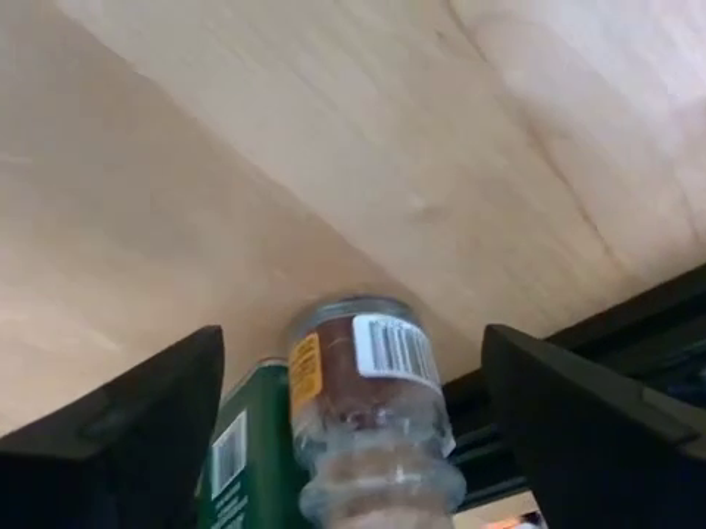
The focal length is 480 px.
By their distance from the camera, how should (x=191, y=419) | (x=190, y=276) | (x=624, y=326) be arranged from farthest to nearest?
(x=624, y=326) → (x=190, y=276) → (x=191, y=419)

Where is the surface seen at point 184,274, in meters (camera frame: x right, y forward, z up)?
(-0.044, 0.122, -0.003)

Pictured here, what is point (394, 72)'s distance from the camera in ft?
0.298

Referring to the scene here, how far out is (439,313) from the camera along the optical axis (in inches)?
5.74

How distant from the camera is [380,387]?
116mm

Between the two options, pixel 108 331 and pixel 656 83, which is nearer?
pixel 656 83

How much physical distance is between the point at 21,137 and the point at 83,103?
16mm

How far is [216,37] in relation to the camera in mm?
82

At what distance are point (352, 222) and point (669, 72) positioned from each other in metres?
0.070

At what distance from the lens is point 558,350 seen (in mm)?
90

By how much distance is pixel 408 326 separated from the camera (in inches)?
5.20

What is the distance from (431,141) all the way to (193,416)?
0.237ft

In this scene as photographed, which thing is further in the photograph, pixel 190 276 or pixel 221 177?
pixel 190 276

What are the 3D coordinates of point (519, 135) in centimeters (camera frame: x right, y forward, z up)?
(3.5, 10.4, 2.7)

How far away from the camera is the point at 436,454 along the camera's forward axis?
0.116 metres

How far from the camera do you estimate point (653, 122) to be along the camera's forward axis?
0.106 metres

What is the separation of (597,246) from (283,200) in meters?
0.085

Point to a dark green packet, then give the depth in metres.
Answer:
[237, 450], 0.145 metres
